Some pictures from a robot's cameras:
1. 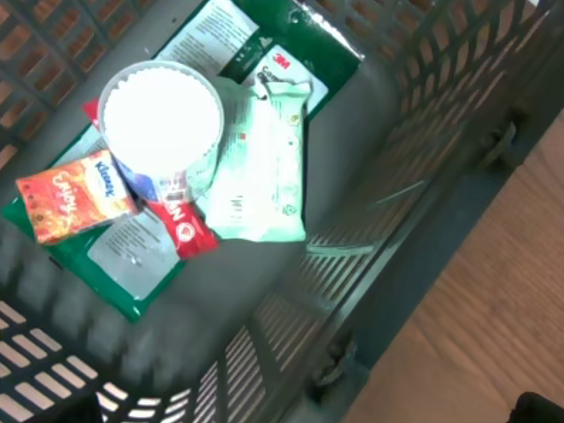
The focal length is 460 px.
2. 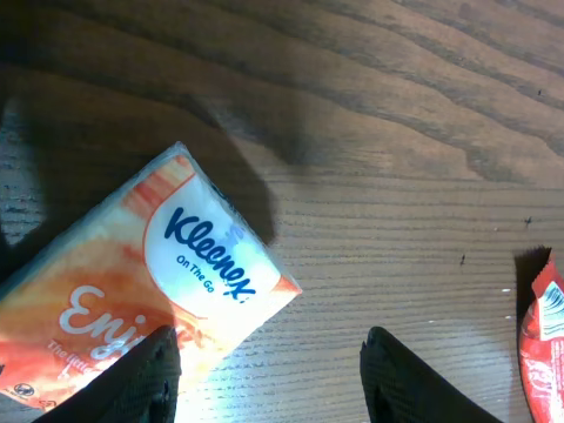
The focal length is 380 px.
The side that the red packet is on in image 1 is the left.
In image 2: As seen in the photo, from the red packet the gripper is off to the left.
